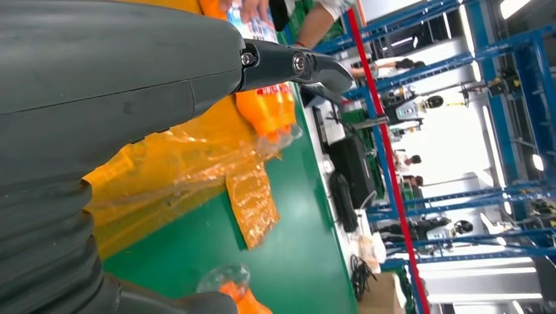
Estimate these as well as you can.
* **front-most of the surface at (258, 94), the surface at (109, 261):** The surface at (109, 261)
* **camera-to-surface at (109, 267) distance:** 244 millimeters
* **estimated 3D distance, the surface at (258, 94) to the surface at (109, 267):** 308 millimeters
